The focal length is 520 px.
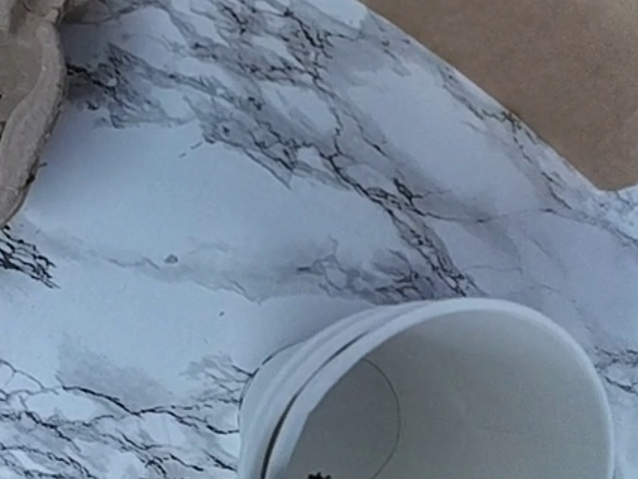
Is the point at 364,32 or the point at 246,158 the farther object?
the point at 364,32

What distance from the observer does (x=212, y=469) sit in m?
0.217

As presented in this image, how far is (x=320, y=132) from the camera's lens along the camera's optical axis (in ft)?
0.852

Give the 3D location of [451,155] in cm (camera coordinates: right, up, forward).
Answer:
(7.4, 4.6, 28.0)

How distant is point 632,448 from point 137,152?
355 millimetres

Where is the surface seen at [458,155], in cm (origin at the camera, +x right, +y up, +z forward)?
(7.8, 4.7, 28.1)

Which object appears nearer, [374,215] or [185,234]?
[185,234]

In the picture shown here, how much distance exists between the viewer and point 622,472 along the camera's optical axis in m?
0.283

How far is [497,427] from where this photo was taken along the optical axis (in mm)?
153

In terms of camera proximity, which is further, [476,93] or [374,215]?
[476,93]

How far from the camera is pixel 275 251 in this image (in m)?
0.242

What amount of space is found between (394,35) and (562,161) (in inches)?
5.17

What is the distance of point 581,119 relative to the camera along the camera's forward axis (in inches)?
10.10

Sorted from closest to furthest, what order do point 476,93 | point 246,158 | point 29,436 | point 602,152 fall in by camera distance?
point 29,436
point 246,158
point 602,152
point 476,93

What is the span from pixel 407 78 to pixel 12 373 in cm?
25.4

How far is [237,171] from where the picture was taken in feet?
0.800

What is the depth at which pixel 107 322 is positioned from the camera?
215 millimetres

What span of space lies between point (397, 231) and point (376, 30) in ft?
0.384

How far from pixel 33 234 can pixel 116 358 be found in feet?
0.225

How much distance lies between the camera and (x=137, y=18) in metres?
0.243

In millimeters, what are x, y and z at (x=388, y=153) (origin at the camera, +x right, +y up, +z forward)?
(36, 45, 268)

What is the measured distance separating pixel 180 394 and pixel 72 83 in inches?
6.28

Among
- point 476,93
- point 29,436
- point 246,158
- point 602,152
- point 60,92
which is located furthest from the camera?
point 476,93
